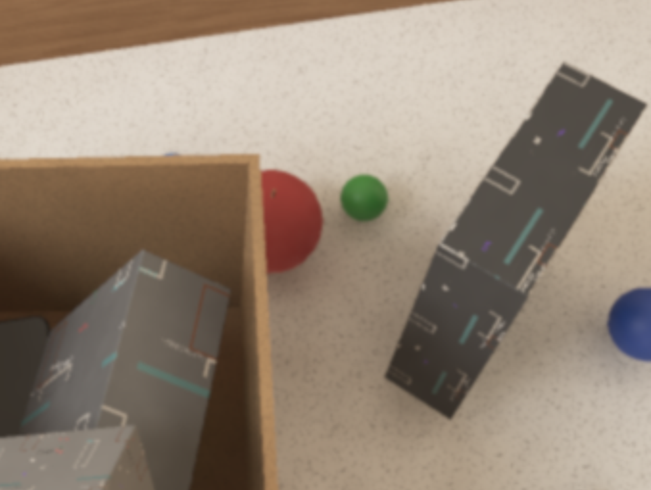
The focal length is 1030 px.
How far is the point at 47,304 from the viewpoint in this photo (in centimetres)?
79.6

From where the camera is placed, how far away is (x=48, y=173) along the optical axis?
627 millimetres

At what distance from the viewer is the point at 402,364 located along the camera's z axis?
77.5 centimetres

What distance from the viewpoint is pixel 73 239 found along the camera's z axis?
70.4 cm

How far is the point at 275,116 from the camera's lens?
0.918 m

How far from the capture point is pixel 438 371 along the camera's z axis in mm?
749

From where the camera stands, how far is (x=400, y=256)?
864 mm

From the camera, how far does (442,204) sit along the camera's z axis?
0.891 metres

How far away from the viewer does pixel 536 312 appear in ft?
2.798
